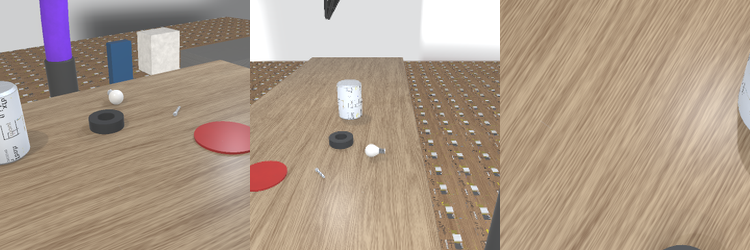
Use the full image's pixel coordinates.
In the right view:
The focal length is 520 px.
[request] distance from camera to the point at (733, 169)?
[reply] about 17.3 in
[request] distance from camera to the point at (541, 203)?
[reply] about 17.9 in
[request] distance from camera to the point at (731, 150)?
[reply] about 17.5 in
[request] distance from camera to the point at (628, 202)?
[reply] about 17.5 in
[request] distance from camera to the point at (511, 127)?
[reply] about 18.7 in
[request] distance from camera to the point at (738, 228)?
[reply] about 16.8 in
